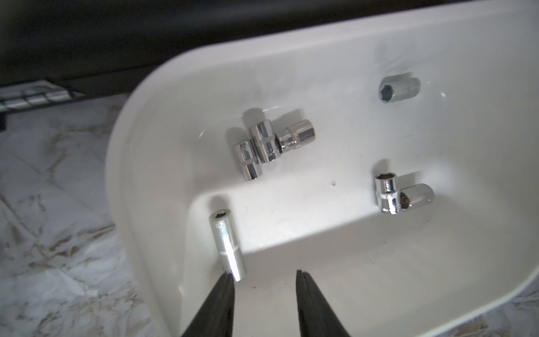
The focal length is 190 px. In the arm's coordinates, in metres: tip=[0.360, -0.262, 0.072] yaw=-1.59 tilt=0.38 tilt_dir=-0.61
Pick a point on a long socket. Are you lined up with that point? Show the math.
Long socket: at (227, 245)
Going straight down, the gripper lands at: (250, 231)
Gap right in the picture ≈ -0.018 m
Gap up in the picture ≈ -0.003 m
Picture right, in the arm's axes = (cos(yaw), sin(yaw)) = (cos(-1.59), sin(-1.59)) = (-0.019, -1.000)
Picture up, in the arm's axes = (-sin(yaw), cos(yaw)) = (1.000, -0.019)
Move = gap right × picture right + gap up × picture up = -0.018 × (-0.019, -1.000) + (-0.003) × (1.000, -0.019) = (-0.003, 0.018) m
Target = tip + move = (0.360, -0.262) + (-0.003, 0.018) = (0.357, -0.244) m
Distance to move = √((-0.003)² + 0.018²) = 0.018 m
Lined up (within 0.02 m)? 0.018 < 0.02, so yes
